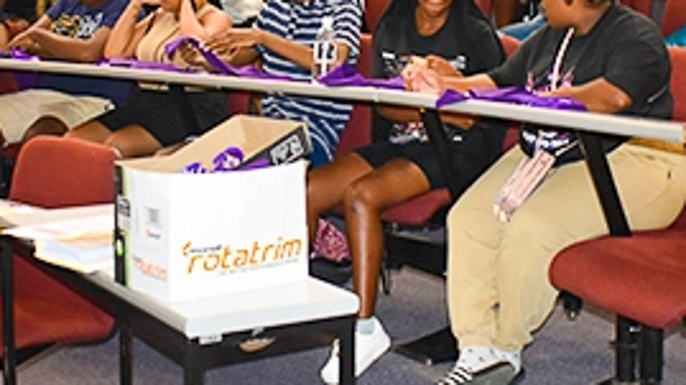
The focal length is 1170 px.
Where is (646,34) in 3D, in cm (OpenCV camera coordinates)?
(69, -36, 265)

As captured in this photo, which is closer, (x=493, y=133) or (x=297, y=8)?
(x=493, y=133)

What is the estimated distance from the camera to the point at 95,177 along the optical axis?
2799 millimetres

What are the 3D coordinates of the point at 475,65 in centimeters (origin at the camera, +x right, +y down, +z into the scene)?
(36, -35, 321)

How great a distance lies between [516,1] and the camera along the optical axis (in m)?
4.41

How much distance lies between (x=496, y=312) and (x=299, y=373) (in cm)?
60

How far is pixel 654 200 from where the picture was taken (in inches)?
103

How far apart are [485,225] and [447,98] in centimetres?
31

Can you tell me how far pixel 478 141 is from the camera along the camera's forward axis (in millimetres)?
3044

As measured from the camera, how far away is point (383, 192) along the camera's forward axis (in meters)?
2.94

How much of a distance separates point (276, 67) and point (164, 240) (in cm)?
191

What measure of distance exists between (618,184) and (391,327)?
755mm

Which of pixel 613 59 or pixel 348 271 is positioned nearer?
pixel 613 59

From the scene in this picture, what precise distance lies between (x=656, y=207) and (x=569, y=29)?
51 cm

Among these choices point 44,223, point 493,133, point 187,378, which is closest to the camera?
point 187,378

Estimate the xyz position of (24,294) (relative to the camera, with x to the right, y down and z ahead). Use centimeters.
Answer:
(-79, 25, 294)

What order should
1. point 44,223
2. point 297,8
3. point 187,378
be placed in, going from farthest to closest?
point 297,8
point 44,223
point 187,378

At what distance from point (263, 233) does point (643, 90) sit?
1069 millimetres

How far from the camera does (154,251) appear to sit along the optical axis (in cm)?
189

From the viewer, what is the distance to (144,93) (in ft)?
13.3

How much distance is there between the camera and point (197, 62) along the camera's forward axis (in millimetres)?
3579

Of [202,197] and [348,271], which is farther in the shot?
[348,271]

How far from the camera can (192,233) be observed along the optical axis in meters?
1.86
